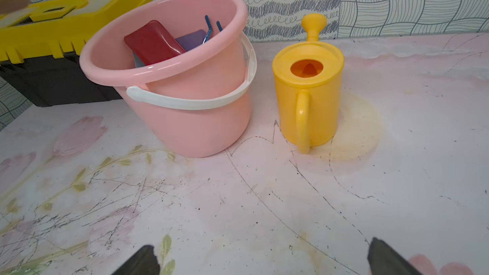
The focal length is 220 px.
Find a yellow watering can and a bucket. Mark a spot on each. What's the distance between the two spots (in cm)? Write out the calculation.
Yellow watering can: pixel (309, 64), depth ≈ 30.4 cm
Bucket: pixel (186, 94), depth ≈ 26.0 cm
Difference across the image ≈ 15.7 cm
Depth difference = 30.4 − 26.0 = 4.4 cm
Straight-line distance = √(difference across the image² + depth difference²) = √(15.7² + 4.4²) = 16.3 cm
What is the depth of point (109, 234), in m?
0.32
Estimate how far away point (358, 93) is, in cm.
41.6
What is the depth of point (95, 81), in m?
0.24
